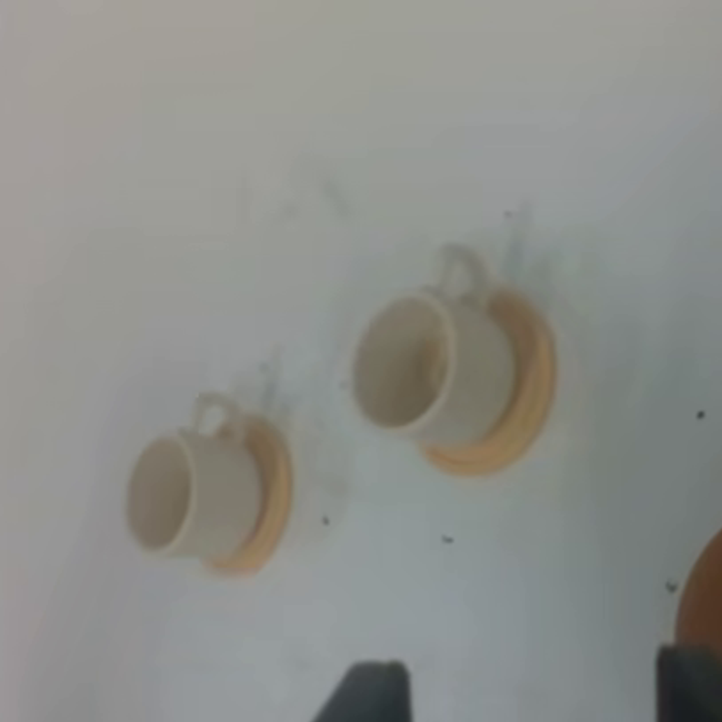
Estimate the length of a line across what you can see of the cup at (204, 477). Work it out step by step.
True size ≈ 5.8 cm
Edge pixels: (132, 477), (259, 477)
Size in the image = 259 − 132 = 127 px
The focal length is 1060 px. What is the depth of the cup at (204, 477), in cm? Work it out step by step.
Distance from the camera = focal length × true size ÷ size in the image = 1060 × 5.8 ÷ 127 = 48.4 cm
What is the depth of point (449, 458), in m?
0.42
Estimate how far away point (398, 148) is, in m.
0.47
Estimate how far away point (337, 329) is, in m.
0.48
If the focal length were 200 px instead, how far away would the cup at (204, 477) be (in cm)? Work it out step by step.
Distance from the camera = focal length × true size ÷ size in the image = 200 × 5.8 ÷ 127 = 9.1 cm
